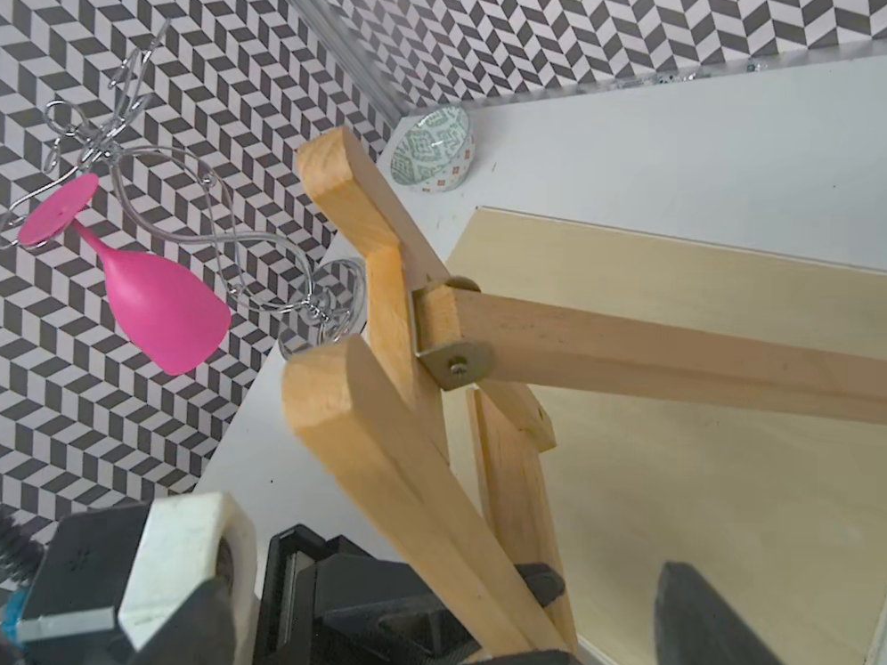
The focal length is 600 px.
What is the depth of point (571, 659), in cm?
17.6
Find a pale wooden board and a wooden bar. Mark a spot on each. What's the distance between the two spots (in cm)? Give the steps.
Pale wooden board: pixel (769, 498), depth ≈ 37.3 cm
Wooden bar: pixel (556, 345), depth ≈ 17.1 cm
Difference in the image plane ≈ 22.4 cm
Depth difference = 37.3 − 17.1 = 20.2 cm
Distance = √(difference in the image plane² + depth difference²) = √(22.4² + 20.2²) = 30.2 cm
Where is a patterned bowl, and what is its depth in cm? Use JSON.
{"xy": [437, 145], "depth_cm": 74.8}
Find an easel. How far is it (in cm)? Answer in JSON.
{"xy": [657, 360], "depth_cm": 18.2}
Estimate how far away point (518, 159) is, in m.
0.682
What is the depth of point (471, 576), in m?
0.150
